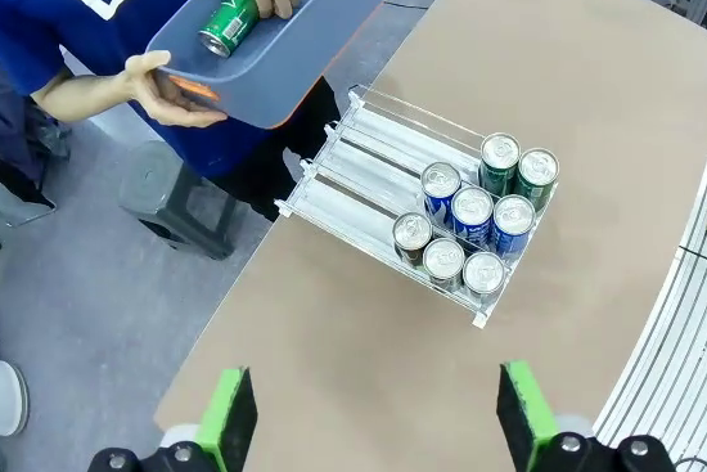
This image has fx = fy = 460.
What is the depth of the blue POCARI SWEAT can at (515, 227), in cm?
56.6
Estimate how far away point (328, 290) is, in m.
0.713
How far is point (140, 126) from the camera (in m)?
2.061
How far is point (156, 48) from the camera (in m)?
0.485
